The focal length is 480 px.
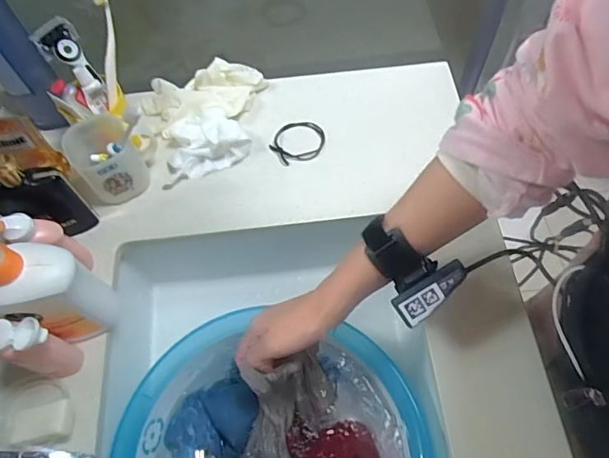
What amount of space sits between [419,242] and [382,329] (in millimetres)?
235

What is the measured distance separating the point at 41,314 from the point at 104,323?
0.261ft

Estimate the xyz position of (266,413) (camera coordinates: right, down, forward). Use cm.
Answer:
(-4.3, 20.6, 52.9)

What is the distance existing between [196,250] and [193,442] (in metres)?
0.26

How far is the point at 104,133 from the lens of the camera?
571mm

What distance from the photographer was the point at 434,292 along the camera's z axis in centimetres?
41.6

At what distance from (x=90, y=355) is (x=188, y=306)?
18.2 cm

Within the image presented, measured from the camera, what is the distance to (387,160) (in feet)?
2.00

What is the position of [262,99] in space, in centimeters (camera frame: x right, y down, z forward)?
(-5.8, -17.8, 65.2)

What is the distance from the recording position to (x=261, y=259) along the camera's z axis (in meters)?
0.68

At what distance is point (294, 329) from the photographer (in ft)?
1.40

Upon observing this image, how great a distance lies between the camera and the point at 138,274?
2.141ft

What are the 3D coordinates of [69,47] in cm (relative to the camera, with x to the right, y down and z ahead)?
(-27.8, -21.4, 56.2)

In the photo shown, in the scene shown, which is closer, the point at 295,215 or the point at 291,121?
the point at 295,215

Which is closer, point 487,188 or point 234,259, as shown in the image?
point 487,188

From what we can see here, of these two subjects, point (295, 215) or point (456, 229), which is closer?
point (456, 229)

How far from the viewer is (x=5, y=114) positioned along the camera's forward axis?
0.53m

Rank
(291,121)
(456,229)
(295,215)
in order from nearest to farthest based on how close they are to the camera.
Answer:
(456,229), (295,215), (291,121)

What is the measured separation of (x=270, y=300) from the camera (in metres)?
0.68

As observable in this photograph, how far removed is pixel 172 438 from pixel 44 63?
465mm

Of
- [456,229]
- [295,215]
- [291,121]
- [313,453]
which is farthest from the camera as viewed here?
[291,121]

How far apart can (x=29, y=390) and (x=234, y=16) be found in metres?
0.58

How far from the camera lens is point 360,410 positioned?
54.9 cm
